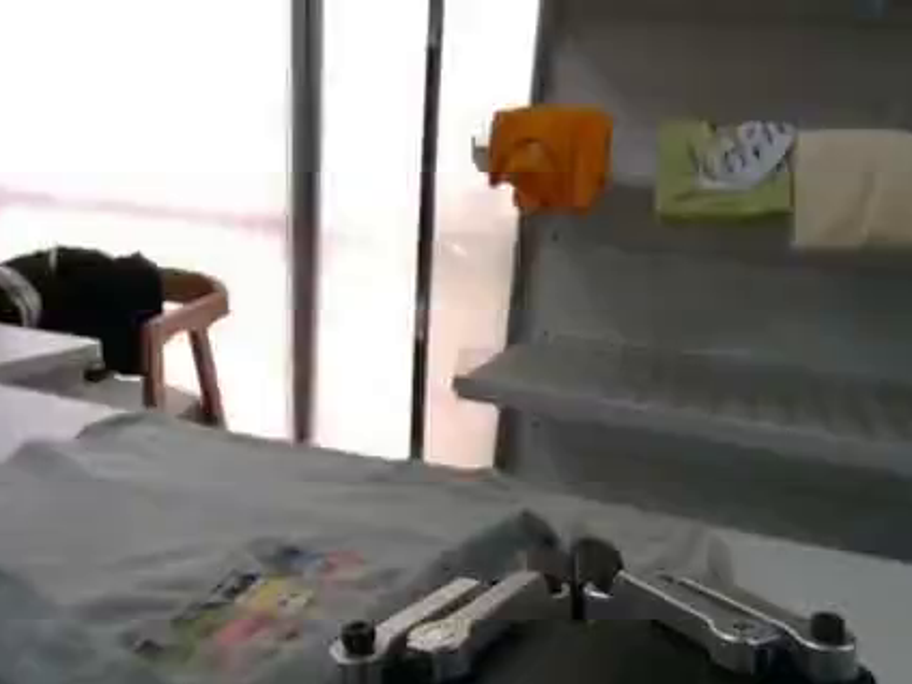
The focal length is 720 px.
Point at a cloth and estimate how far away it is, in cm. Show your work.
Location: (867, 171)
Edge pixels: (872, 132), (872, 246)
Apparent size = 246 - 132 = 114 px
Real size ≈ 14.9 cm
Depth = focal length · real size / apparent size = 720 · 14.9 / 114 = 94.1 cm
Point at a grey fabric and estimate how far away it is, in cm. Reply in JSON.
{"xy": [67, 553], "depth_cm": 43.4}
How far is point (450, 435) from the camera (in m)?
1.850
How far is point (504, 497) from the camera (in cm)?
57.0
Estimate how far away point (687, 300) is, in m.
1.402
